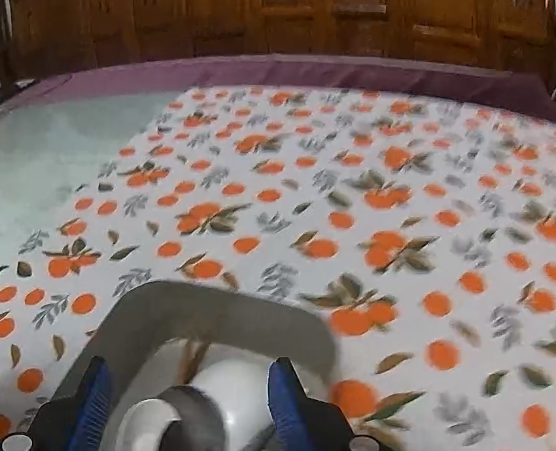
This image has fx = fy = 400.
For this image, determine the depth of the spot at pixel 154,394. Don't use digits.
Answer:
Twenty-one centimetres
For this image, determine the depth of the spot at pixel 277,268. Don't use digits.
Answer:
Twenty-nine centimetres
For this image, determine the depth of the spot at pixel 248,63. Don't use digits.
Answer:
One hundred nine centimetres
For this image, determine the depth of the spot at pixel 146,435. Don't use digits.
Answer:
Sixteen centimetres
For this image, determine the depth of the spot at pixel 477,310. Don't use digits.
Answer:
Twenty-five centimetres
